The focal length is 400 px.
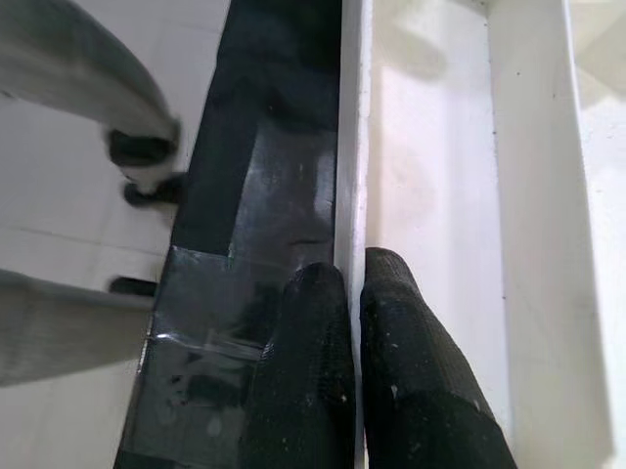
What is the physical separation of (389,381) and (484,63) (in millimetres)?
189

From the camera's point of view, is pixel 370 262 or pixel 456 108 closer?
pixel 370 262

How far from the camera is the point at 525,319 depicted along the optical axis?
14.8 centimetres

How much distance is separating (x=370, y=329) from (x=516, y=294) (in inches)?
4.31

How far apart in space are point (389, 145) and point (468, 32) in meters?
0.083

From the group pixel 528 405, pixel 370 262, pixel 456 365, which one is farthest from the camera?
pixel 528 405

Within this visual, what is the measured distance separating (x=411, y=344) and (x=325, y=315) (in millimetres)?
15

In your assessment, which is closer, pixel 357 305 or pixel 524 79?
pixel 357 305

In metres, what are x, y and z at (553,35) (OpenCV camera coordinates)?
(0.094, -0.075, 0.153)

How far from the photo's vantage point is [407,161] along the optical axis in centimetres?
17.5

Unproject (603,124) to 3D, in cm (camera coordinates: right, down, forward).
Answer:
(14.9, -5.4, 20.1)

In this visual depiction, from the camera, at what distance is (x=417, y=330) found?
65 mm

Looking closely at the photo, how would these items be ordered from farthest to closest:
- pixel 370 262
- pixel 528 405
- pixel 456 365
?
pixel 528 405, pixel 370 262, pixel 456 365

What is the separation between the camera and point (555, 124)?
0.467ft

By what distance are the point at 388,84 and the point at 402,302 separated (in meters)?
0.141

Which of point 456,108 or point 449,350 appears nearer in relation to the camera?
point 449,350

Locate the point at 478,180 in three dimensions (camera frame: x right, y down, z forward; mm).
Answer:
(75, -22, 177)

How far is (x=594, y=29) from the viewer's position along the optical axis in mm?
188

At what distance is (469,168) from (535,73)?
4.5 cm

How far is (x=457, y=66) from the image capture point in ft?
0.639

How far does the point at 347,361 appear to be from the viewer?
6.4cm

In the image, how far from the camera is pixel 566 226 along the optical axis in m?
0.129

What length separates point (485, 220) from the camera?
17.2 centimetres
